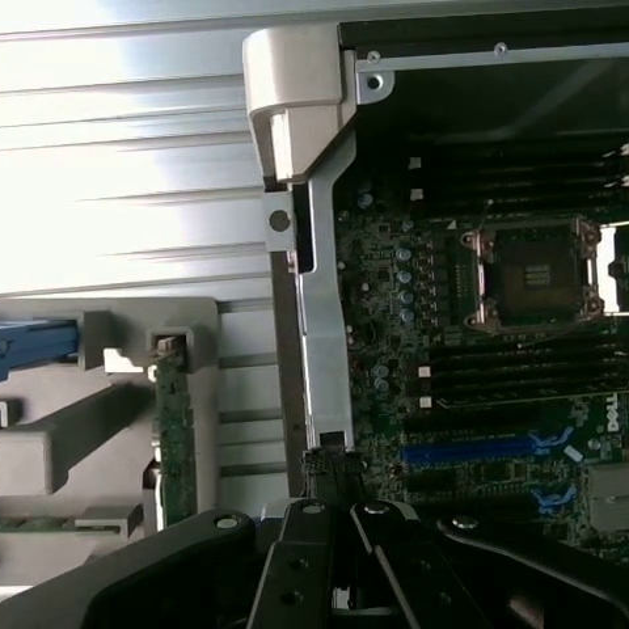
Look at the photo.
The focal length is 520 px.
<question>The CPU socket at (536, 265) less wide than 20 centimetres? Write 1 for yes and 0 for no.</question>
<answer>1</answer>
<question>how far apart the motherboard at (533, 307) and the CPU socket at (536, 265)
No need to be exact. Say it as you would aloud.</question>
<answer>three centimetres</answer>
